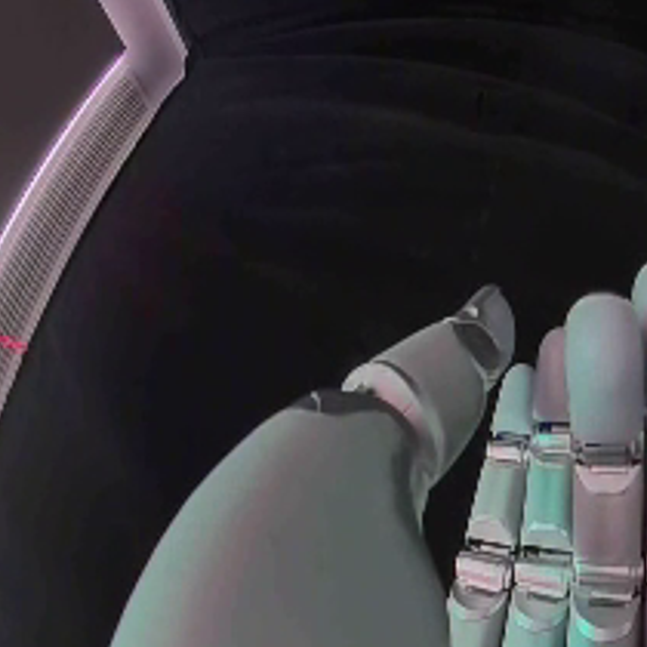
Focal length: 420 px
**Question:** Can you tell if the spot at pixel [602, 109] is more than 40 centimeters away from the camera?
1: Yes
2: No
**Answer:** 1

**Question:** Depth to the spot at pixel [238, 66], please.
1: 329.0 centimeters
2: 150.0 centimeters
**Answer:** 2

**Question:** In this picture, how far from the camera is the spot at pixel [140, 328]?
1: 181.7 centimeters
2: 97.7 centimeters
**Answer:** 2

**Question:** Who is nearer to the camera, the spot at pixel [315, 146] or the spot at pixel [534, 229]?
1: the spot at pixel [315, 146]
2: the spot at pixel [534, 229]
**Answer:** 2

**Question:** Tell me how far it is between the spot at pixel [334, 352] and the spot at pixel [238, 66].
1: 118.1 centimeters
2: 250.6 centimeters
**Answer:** 1

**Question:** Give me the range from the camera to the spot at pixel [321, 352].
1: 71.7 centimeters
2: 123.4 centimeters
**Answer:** 1

